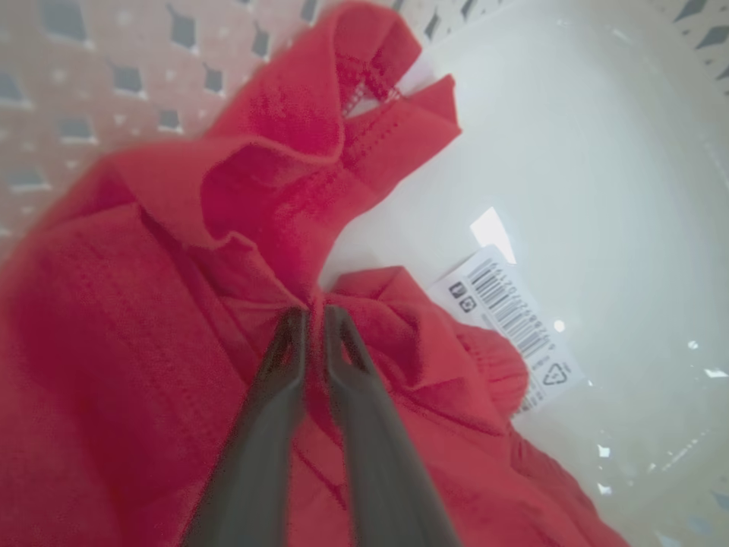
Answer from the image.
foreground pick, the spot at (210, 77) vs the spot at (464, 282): The spot at (210, 77)
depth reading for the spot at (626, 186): 17 centimetres
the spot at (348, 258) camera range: 17 centimetres
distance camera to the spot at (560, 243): 18 centimetres
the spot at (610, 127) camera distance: 17 centimetres
